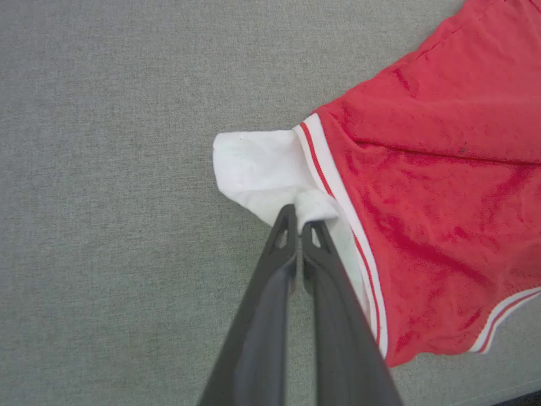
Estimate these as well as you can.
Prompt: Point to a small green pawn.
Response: I can't tell, because I don't see any small green pawn.

Prompt: Report the depth value at the garment located at x=464, y=170. Use centimeters. Reply in plain English.
Response: Somewhere near 18.8 cm.

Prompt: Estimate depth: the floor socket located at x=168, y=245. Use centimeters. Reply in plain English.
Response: This photo doesn't show any floor socket.

